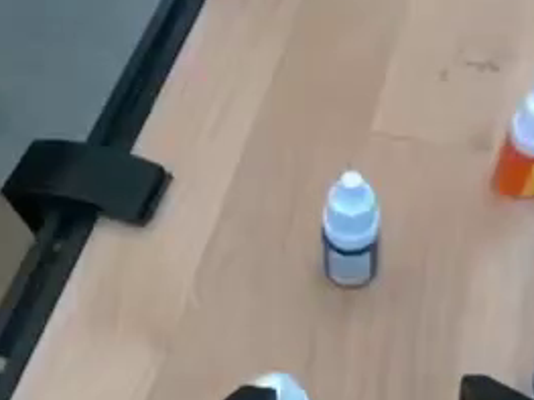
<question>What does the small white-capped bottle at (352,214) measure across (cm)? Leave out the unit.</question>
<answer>1.7</answer>
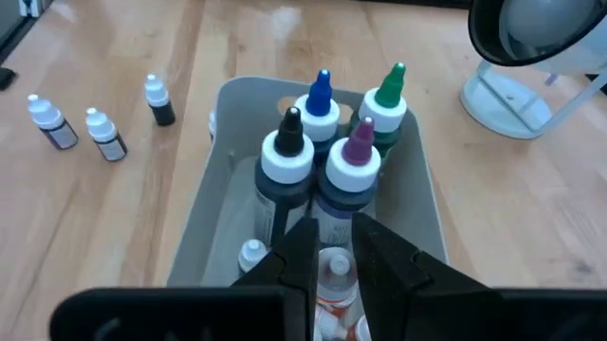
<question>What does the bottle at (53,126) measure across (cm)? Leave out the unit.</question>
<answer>1.9</answer>
